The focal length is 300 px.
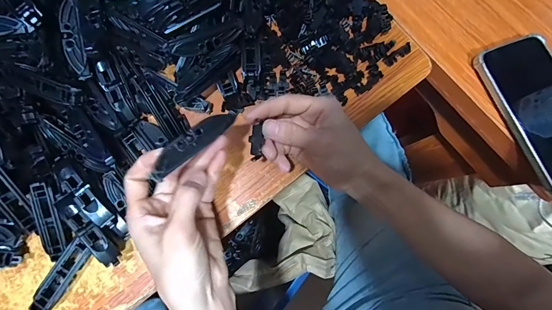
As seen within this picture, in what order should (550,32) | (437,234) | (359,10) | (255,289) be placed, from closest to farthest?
(437,234)
(359,10)
(550,32)
(255,289)

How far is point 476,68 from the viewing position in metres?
0.35

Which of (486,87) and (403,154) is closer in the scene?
(486,87)

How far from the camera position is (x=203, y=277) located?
21.2 cm

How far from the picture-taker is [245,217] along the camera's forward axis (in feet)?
1.00

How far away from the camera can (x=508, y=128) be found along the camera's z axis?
1.110 ft

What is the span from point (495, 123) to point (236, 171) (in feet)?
0.94

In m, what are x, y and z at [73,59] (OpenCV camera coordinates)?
(-0.186, -0.088, 0.264)

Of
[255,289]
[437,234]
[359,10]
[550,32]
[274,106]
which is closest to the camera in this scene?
[274,106]

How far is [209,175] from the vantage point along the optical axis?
24.8cm

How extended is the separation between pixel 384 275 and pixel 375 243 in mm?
47

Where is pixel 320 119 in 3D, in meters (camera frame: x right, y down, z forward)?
(0.038, -0.032, 0.266)

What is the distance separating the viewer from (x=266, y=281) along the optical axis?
0.57 metres

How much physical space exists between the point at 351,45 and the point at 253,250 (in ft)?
1.62

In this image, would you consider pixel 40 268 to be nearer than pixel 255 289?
Yes

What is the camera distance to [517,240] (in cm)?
55.2

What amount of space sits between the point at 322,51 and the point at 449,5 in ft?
0.56

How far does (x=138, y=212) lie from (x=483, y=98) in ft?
1.21

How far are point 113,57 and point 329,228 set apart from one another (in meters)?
0.44

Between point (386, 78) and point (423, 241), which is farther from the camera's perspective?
point (386, 78)

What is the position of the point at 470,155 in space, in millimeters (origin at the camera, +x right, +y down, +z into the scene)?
(269, -1, 441)

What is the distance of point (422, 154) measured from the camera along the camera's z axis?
1.824 ft

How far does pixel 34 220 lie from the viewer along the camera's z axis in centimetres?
26.4
